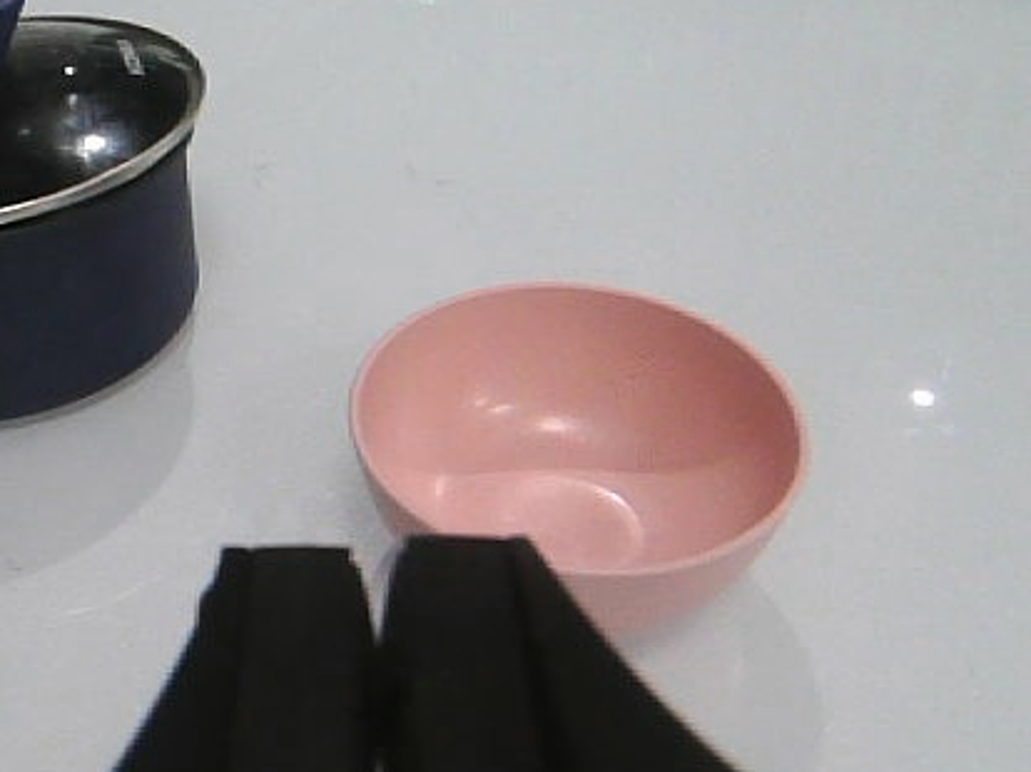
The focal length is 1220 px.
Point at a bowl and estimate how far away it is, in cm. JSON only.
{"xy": [591, 422], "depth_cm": 42.5}
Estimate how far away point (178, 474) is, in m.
0.434
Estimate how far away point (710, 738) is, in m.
0.341
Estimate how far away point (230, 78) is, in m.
0.705
